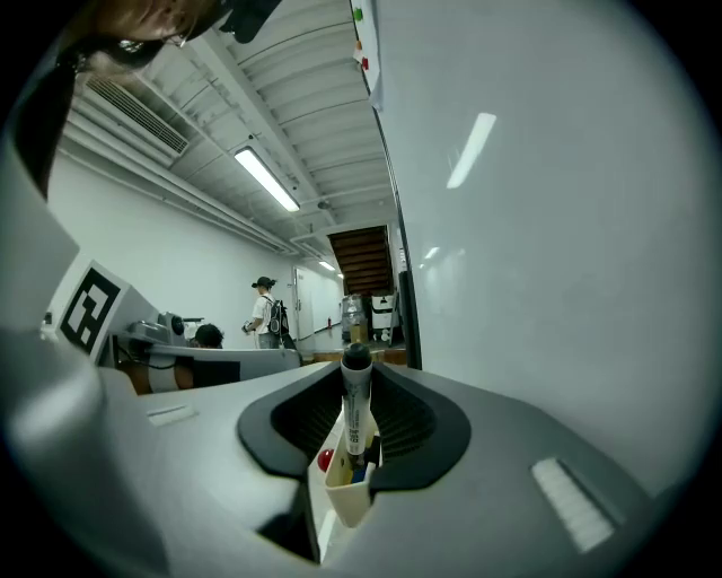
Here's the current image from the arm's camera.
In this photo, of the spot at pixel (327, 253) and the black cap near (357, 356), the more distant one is the spot at pixel (327, 253).
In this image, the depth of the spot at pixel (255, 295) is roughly 261 centimetres.
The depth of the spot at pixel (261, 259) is 284 centimetres.
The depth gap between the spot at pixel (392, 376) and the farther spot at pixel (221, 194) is 168 centimetres.
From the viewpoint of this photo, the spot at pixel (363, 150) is 158 centimetres away.
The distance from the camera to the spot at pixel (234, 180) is 160 centimetres.
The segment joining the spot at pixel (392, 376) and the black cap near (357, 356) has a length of 2 centimetres.
